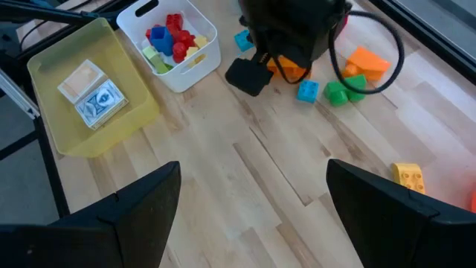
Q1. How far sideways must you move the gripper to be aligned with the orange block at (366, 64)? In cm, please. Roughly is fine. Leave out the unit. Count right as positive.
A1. 21

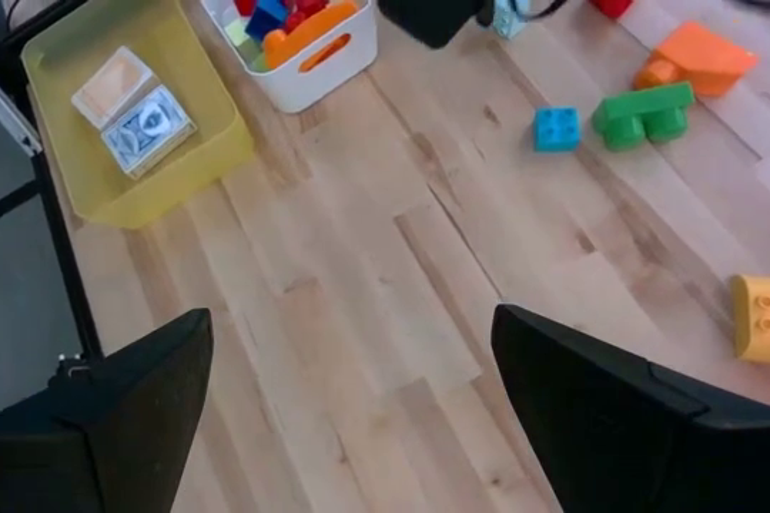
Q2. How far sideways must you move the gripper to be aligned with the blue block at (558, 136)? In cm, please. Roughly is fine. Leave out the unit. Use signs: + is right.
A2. 19

